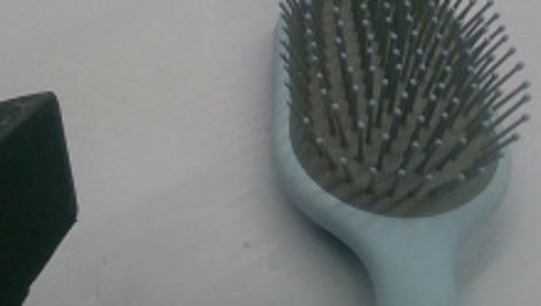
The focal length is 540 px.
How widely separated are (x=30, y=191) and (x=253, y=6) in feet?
0.543

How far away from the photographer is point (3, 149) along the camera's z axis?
7.5 cm

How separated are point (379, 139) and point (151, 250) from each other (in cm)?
7.2

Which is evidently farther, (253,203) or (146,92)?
(146,92)

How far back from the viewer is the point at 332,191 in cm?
14.2

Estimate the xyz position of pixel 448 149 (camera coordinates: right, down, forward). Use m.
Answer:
(0.047, -0.001, 0.139)

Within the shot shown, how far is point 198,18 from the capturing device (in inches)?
8.78

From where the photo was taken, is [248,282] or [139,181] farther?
[139,181]

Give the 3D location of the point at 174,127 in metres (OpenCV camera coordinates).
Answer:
(-0.033, -0.009, 0.186)

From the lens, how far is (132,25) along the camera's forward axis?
220 millimetres

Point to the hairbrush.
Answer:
(396, 134)

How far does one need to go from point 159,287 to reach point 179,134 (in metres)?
0.055

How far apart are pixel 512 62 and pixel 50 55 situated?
0.179 m

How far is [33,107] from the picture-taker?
0.273ft

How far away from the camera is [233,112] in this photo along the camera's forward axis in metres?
0.190

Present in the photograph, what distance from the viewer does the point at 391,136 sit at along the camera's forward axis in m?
0.140

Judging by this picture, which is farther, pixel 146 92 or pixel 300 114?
pixel 146 92

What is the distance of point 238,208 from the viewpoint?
0.164 meters
